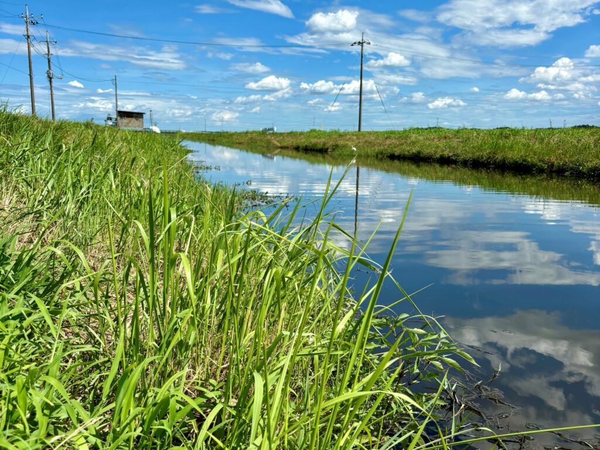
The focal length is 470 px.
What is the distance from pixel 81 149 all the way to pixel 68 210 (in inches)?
73.6

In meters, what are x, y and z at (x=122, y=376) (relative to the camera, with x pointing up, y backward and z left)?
(-0.49, -1.50, 0.57)

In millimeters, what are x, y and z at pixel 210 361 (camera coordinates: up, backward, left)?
(-663, -2268, 435)

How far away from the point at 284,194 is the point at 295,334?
923cm

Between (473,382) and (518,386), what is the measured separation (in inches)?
11.2

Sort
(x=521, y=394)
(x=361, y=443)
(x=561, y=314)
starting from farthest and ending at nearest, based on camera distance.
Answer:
(x=561, y=314), (x=521, y=394), (x=361, y=443)

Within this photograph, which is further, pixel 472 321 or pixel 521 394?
pixel 472 321

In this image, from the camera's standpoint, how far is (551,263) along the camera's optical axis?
5746 mm

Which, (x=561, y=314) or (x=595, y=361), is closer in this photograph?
(x=595, y=361)

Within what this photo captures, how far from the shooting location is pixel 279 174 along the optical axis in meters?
16.4

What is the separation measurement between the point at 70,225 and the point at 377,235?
15.4ft

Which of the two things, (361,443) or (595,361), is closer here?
(361,443)

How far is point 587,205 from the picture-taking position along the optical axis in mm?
9727

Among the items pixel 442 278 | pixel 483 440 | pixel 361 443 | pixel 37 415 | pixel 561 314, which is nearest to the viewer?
pixel 37 415

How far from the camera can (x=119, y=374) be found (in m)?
1.98

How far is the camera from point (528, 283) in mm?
5023

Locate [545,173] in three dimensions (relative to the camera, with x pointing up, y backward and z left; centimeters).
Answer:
(168, -1505, -794)

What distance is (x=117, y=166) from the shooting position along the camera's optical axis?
16.2ft

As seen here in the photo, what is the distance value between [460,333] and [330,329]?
143 cm

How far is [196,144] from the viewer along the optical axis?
46.2m

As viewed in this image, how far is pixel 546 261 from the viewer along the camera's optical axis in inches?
231

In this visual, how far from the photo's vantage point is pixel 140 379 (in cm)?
184

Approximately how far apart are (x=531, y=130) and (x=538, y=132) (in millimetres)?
2498
